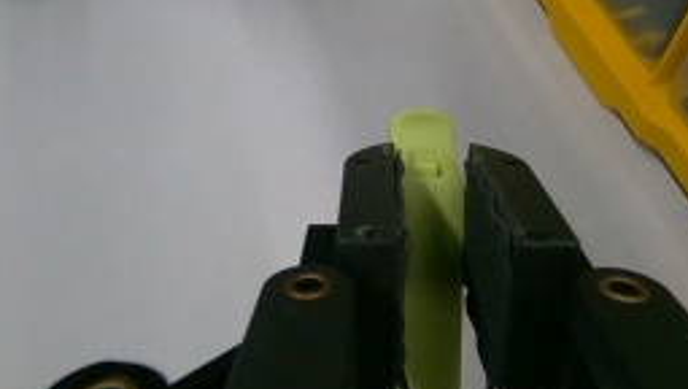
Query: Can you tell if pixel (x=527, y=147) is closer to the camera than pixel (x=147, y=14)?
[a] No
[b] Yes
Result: [b] Yes
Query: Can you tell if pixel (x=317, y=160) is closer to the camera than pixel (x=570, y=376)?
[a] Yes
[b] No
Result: [b] No
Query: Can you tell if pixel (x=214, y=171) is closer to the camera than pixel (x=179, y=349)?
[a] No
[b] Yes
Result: [a] No
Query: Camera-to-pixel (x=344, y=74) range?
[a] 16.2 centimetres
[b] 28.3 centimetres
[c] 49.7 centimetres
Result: [b] 28.3 centimetres
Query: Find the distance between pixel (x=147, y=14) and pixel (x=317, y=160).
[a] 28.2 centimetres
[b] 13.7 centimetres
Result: [b] 13.7 centimetres
